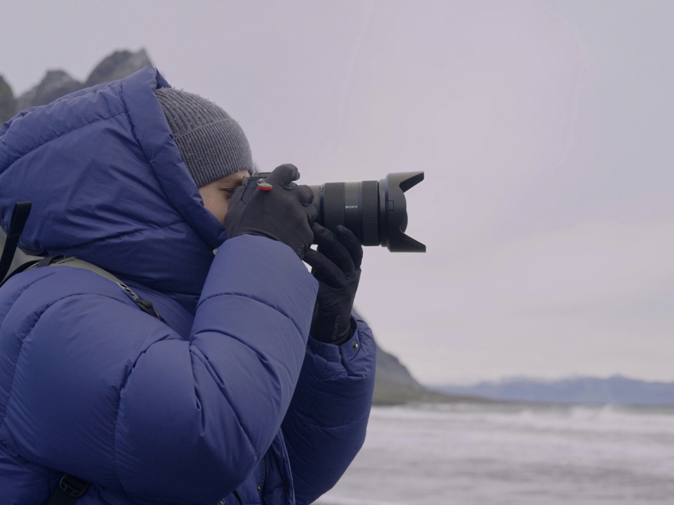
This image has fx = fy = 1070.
The length of the camera is about 26 cm.
For the jacket hood, the width is 28 cm.
The estimated depth of the black glove located at (x=335, y=282) from the camera is 138 cm.
